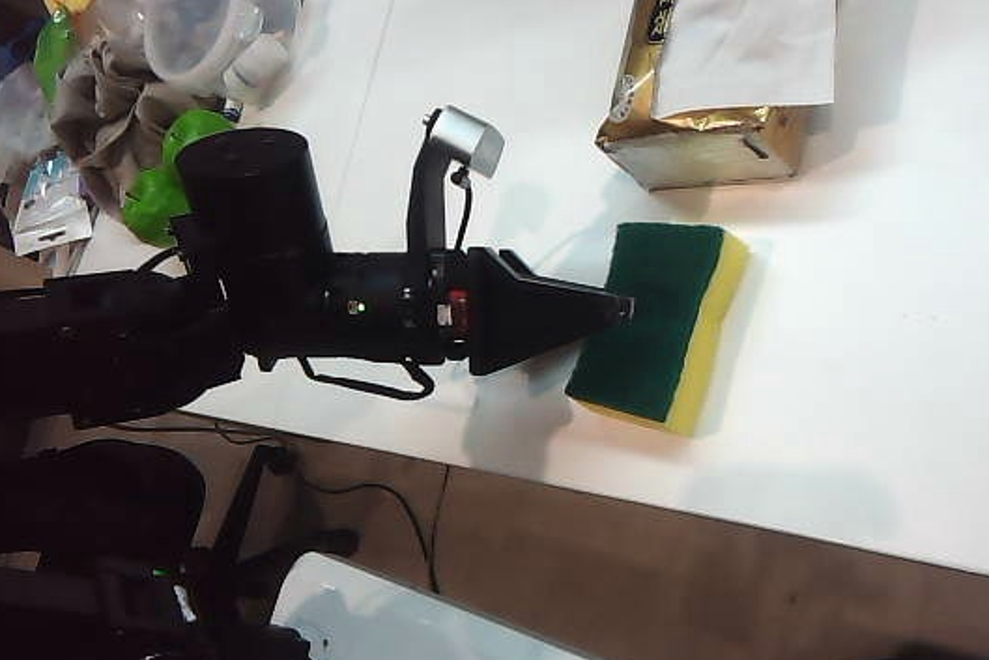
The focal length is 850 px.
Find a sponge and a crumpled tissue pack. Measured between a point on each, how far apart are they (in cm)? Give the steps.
Sponge: at (666, 322), depth ≈ 42.8 cm
Crumpled tissue pack: at (715, 70), depth ≈ 41.0 cm
Difference in the image plane ≈ 12.2 cm
Depth difference = 42.8 - 41.0 = 1.8 cm
Total distance = √(difference in the image plane² + depth difference²) = √(12.2² + 1.8²) = 12.3 cm
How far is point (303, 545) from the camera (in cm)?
204.0
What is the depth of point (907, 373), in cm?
36.8
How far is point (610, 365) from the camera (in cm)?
44.4
